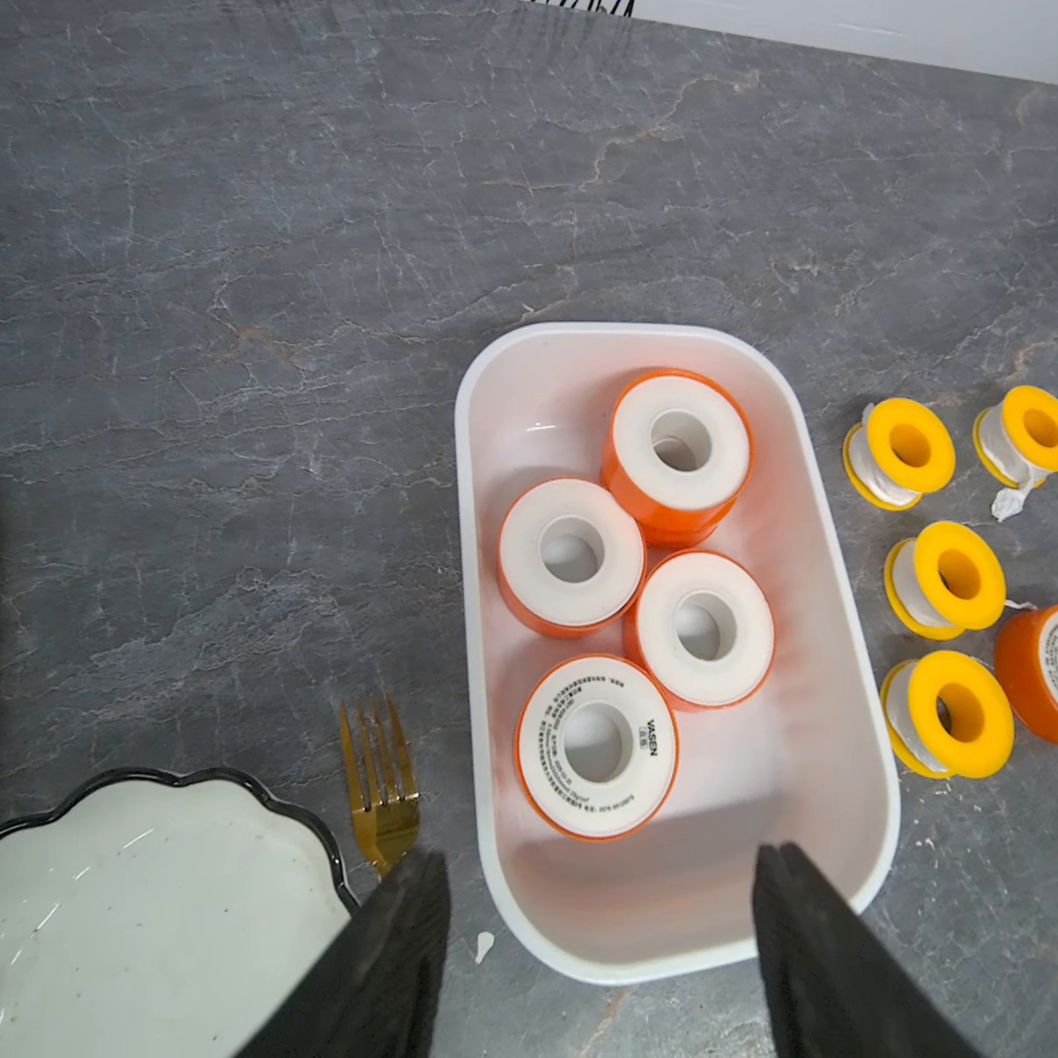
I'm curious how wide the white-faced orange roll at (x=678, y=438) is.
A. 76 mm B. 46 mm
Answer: A
